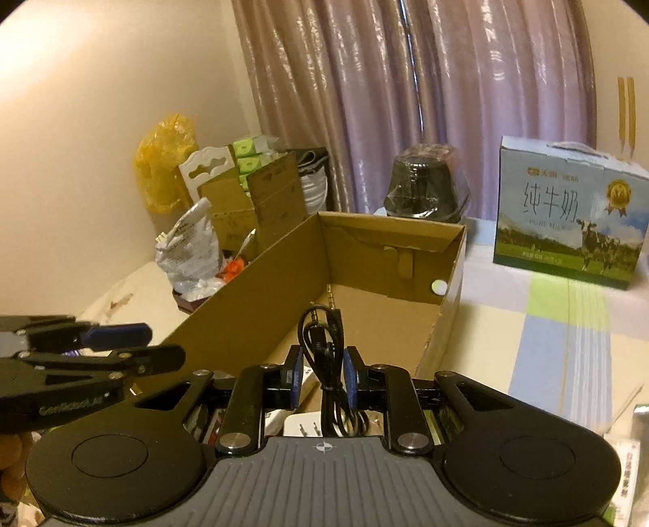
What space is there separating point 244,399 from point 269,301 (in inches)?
11.75

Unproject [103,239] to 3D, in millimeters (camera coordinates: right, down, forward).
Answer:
(-1065, -199, 1177)

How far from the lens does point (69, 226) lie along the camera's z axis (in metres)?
1.004

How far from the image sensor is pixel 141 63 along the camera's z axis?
3.374ft

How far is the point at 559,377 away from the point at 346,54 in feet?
4.941

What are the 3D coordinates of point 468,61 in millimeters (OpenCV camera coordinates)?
(610, -927, 926)

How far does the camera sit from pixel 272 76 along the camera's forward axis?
1472 mm

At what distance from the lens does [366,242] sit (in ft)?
1.329

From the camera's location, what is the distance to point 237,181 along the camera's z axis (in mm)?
1019

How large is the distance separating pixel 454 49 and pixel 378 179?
791mm

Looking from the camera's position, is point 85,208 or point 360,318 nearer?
point 360,318

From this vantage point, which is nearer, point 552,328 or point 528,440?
point 528,440

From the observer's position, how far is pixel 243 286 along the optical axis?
0.328 meters

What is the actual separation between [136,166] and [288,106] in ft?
2.997

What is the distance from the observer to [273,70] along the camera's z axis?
1442mm

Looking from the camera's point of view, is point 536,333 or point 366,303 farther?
point 366,303

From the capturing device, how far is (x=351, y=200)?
1616 mm
